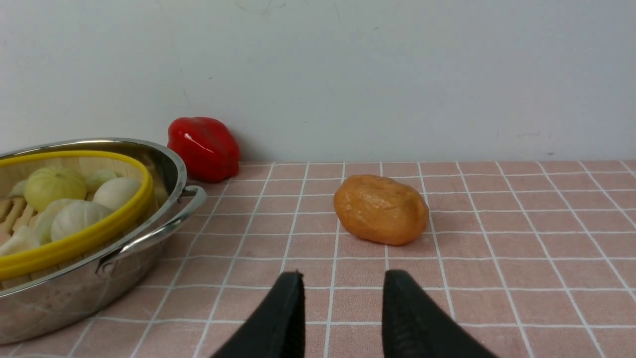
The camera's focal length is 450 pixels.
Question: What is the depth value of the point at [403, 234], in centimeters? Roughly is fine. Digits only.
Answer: 38

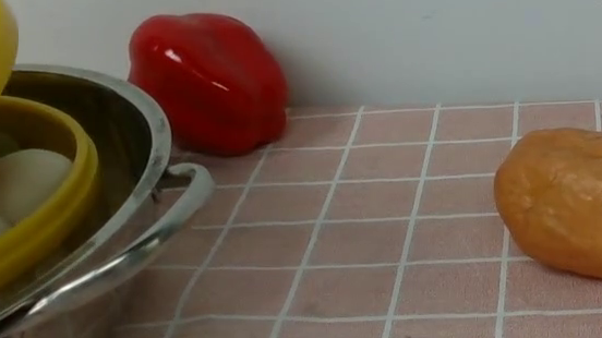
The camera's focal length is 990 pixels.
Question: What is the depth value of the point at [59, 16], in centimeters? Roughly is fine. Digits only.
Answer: 60

